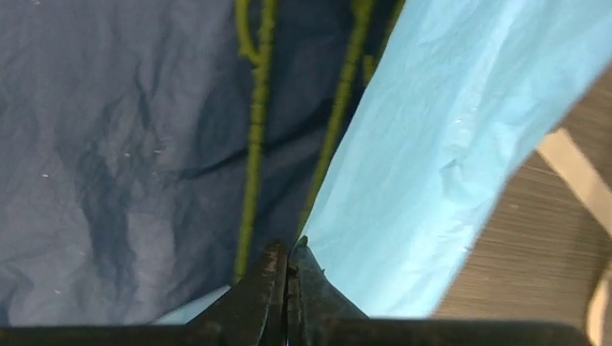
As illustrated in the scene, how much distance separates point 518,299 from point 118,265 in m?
0.271

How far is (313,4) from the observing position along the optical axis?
0.239 m

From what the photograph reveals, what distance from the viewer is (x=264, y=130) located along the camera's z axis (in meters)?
0.237

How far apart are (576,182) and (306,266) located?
0.298m

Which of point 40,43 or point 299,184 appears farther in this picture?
point 299,184

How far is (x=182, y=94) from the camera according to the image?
21.9 centimetres

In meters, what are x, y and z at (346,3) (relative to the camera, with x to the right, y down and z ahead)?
(0.021, -0.088, 0.247)

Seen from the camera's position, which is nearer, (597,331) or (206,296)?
(206,296)

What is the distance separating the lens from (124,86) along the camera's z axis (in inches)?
8.17

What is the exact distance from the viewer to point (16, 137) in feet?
0.631

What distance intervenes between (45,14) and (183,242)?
117 millimetres

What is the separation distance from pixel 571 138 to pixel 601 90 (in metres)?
0.043

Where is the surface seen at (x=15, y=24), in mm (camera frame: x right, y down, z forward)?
(-119, -61, 188)

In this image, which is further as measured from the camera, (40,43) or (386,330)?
(40,43)

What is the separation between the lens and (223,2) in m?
0.221

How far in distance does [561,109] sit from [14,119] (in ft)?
1.043

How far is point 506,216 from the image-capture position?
0.314 meters

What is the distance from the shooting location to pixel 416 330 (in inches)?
1.33

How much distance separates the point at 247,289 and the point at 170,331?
66 millimetres

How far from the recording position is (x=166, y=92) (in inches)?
8.48

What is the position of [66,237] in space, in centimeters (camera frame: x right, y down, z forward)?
(-10.8, 2.9, 20.5)

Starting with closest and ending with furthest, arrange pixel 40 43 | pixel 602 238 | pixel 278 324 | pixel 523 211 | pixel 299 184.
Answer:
pixel 278 324
pixel 40 43
pixel 299 184
pixel 523 211
pixel 602 238

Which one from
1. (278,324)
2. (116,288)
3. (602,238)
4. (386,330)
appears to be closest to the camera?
(386,330)
